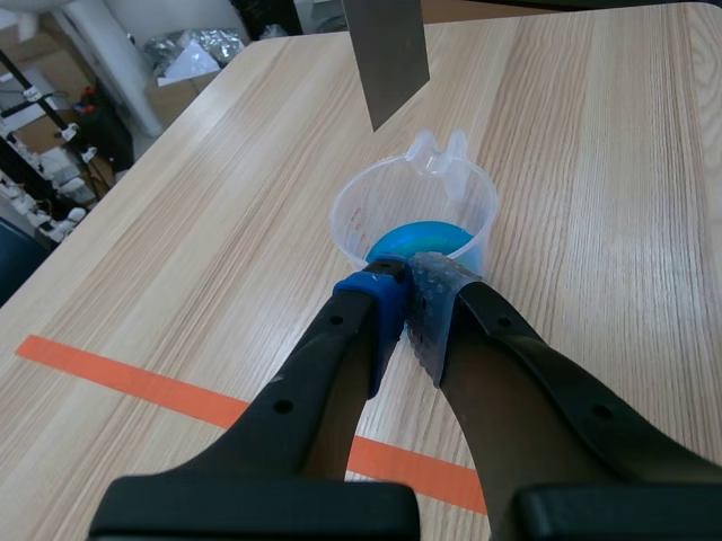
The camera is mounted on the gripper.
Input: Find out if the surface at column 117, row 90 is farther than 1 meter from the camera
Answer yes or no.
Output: yes
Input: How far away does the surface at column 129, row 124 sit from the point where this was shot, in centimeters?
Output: 208.4
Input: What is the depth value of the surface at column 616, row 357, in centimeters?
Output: 25.4
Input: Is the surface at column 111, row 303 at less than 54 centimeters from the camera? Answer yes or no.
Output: yes
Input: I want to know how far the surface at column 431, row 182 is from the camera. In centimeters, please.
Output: 28.2
